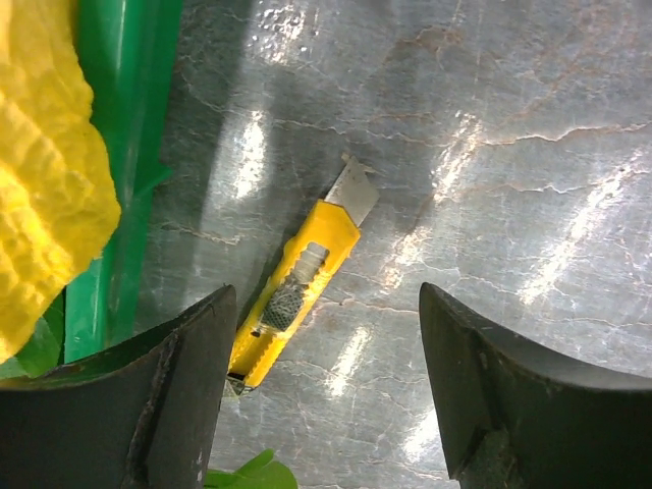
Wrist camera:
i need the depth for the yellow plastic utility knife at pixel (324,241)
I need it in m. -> The depth of the yellow plastic utility knife at pixel (324,241) is 0.16m.
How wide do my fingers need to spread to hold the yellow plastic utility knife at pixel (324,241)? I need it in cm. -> To fit around the yellow plastic utility knife at pixel (324,241), the fingers should spread 2cm.
